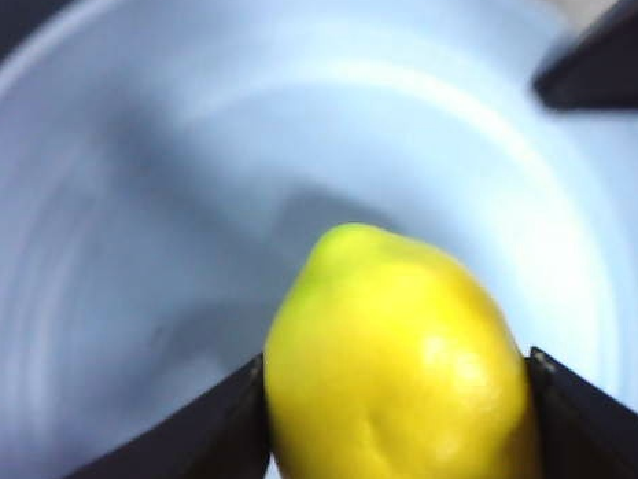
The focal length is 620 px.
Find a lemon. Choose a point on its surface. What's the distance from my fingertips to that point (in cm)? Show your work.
Where the fingertips would meet: at (402, 369), depth ≈ 13.3 cm
Lemon: at (401, 406), depth ≈ 10.6 cm
Forward = object depth − fingertip depth = 10.6 − 13.3 = -2.7 cm
Right of the fingertips ≈ 0.0 cm
Down from the fingertips ≈ 0.1 cm
Distance = √(forward² + right² + down²) = √((-2.7)² + 0.0² + 0.1²) = 2.7 cm
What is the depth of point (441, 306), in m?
0.115
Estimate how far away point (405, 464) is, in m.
0.105
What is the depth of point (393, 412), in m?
0.106
